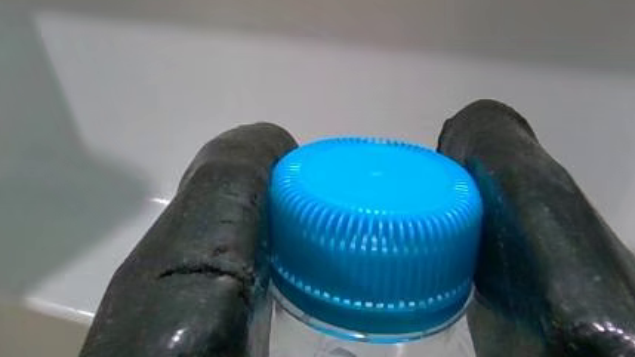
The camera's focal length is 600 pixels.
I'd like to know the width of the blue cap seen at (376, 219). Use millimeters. ~25 mm
